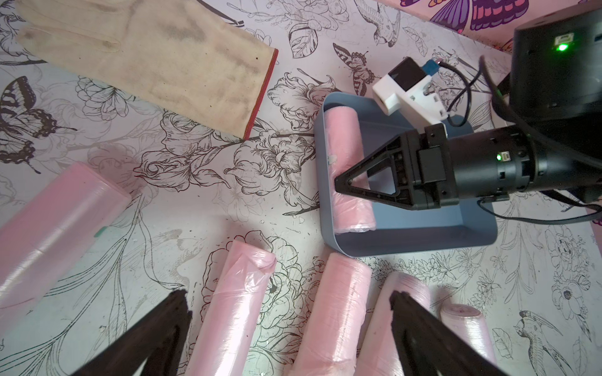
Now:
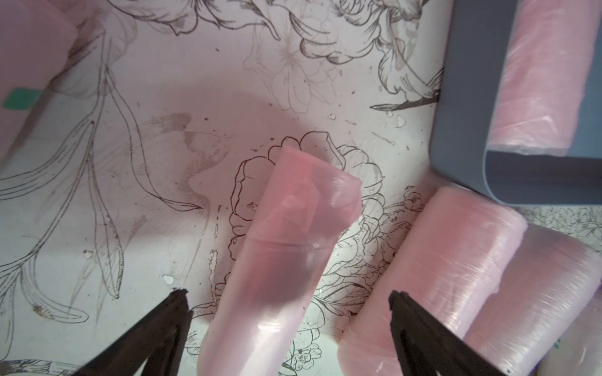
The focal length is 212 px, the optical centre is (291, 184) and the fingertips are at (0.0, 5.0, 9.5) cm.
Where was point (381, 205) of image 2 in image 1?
[299, 271]
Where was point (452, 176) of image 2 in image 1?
[333, 247]
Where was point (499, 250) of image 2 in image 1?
[355, 283]
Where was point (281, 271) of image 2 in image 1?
[232, 309]
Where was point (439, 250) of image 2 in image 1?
[328, 291]
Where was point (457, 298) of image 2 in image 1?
[340, 318]
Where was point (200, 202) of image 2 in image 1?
[183, 282]
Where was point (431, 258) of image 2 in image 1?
[326, 297]
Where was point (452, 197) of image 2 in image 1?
[332, 258]
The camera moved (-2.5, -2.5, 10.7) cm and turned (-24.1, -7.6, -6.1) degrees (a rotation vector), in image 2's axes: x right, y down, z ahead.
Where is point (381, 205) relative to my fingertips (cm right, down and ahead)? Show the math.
Match in image 1: (299, 271)
Lens distortion: small
With the camera's turn undone = (299, 271) rotated by (24.1, 7.6, 6.1) degrees = (322, 180)
Parallax in x = 322 − 381 = -59 px
Pixels from centre = 322 − 291 = 31 px
Depth = (focal length × move right − pixels from centre × move ahead) ÷ parallax = (212 × (-2.5) − 31 × 10.7) ÷ (-59) = (-530 − 331.7) ÷ (-59) = -861.7 ÷ (-59) = 14.6 cm
Right of the camera = (x − centre x) × depth ÷ focal length = (381 − 291) × 14.6 ÷ 212 = 6.2 cm
Down from the camera = (y − centre y) × depth ÷ focal length = (205 − 184) × 14.6 ÷ 212 = 1.4 cm
From the fingertips = (right, down, depth) − fingertips = (6.2, 1.4, 14.6) − (0.0, 5.0, 9.5) = (6.2, -3.6, 5.1) cm
If I closed now, would that point be between the fingertips? no
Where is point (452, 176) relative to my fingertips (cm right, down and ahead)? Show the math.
Match in image 1: (333, 247)
Lens distortion: small
With the camera's turn undone = (333, 247) rotated by (24.1, 7.6, 6.1) degrees = (359, 162)
Parallax in x = 359 − 452 = -93 px
Pixels from centre = 359 − 291 = 68 px
Depth = (focal length × move right − pixels from centre × move ahead) ÷ parallax = (212 × (-2.5) − 68 × 10.7) ÷ (-93) = (-530 − 727.6) ÷ (-93) = -1257.6 ÷ (-93) = 13.5 cm
Right of the camera = (x − centre x) × depth ÷ focal length = (452 − 291) × 13.5 ÷ 212 = 10.3 cm
Down from the camera = (y − centre y) × depth ÷ focal length = (176 − 184) × 13.5 ÷ 212 = -0.5 cm
From the fingertips = (right, down, depth) − fingertips = (10.3, -0.5, 13.5) − (0.0, 5.0, 9.5) = (10.3, -5.5, 4.0) cm
If I closed now, would that point be between the fingertips? no
